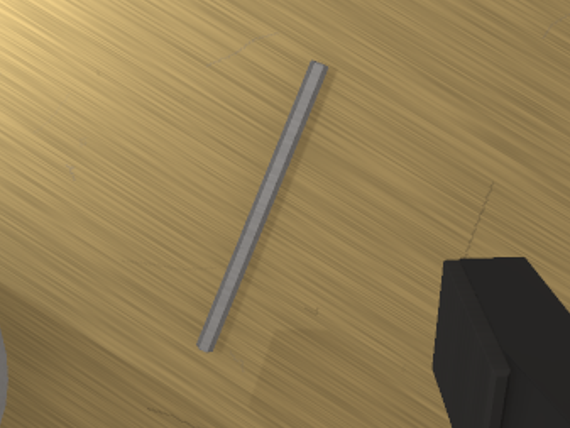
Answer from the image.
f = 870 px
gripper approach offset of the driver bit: 5.8 centimeters
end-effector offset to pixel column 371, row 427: 3.9 centimeters to the right, 5.7 centimeters down, 4.3 centimeters forward
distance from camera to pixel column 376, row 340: 17.8 centimeters
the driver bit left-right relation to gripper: right
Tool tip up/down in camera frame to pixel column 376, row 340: down
